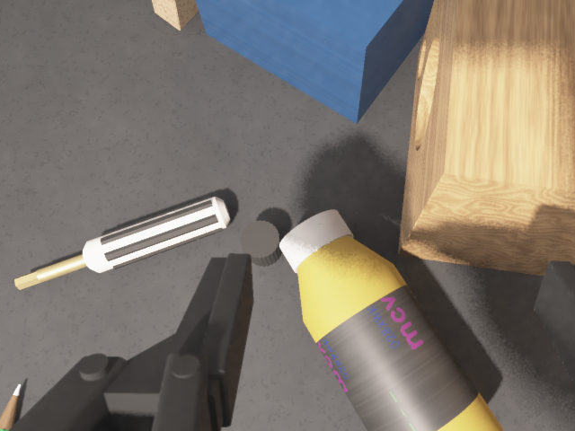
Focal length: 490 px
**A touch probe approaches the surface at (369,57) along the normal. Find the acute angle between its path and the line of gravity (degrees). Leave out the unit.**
90

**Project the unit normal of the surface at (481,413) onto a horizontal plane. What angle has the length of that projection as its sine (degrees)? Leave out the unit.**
45

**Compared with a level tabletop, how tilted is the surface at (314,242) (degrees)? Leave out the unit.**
11

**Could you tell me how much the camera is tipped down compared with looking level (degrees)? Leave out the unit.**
71

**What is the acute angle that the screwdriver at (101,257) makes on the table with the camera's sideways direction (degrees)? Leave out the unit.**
20

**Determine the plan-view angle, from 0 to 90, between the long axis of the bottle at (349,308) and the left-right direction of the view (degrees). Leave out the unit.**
60

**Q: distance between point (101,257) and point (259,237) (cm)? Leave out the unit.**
7.1

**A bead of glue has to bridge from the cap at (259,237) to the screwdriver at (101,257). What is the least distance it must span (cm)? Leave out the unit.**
1.1

